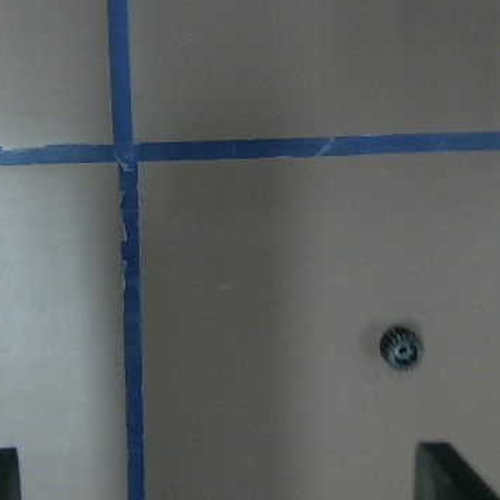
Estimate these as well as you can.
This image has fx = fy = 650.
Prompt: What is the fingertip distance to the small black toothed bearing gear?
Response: 23.1 centimeters

